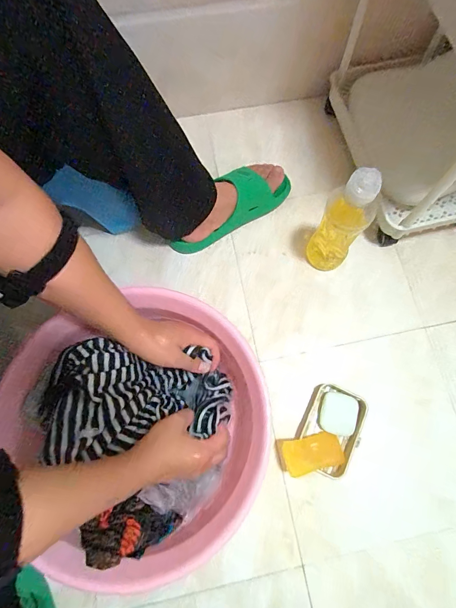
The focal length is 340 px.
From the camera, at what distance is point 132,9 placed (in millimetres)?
526

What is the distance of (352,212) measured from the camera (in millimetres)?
492

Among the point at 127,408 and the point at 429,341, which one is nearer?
the point at 127,408

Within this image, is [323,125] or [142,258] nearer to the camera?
[142,258]

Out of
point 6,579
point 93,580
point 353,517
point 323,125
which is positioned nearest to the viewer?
point 93,580

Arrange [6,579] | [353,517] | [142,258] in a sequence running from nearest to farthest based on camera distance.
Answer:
[6,579], [353,517], [142,258]

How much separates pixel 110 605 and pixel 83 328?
1.301ft

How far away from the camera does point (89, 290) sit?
377 millimetres

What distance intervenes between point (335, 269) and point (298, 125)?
338 millimetres

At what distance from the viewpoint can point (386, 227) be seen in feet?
1.88

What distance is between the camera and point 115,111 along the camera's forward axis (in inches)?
15.67

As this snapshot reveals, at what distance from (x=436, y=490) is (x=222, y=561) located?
0.35 meters

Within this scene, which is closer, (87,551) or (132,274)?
(87,551)

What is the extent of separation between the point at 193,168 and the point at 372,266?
0.36m

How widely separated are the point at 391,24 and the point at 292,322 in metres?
0.49

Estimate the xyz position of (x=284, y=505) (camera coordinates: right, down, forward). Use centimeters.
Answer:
(8.6, 30.5, 51.9)

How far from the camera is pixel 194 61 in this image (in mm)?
619

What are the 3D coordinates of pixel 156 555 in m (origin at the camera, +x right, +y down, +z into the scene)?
(-0.084, 0.299, 0.418)

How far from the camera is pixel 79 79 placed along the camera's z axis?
36.7 centimetres

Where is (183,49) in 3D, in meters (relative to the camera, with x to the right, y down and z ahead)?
(-0.079, -0.454, 0.596)

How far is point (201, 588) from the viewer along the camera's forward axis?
502 mm

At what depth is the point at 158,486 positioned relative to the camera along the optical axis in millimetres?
447

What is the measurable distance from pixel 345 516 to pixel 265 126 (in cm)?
74.3
